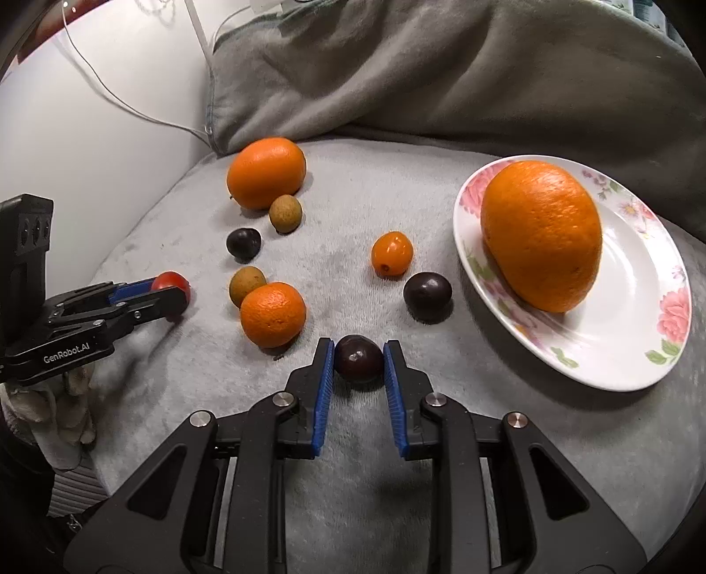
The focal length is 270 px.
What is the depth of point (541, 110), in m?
0.160
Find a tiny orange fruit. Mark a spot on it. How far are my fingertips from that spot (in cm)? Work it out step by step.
Where the fingertips would meet: pixel (357, 353), depth: about 12.9 cm
Tiny orange fruit: pixel (273, 311), depth: about 12.9 cm
Ahead = object depth - fingertip depth = 12.9 - 12.9 = 0.0 cm
Right of the fingertips: about -4.1 cm
Down from the fingertips: about -2.0 cm
Straight-line distance = sqrt(ahead^2 + right^2 + down^2) = sqrt(0.0^2 + (-4.1)^2 + (-2.0)^2) = 4.6 cm
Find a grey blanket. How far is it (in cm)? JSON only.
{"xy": [366, 80], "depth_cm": 22.1}
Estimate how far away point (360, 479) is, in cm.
9.3
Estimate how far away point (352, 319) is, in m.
0.148
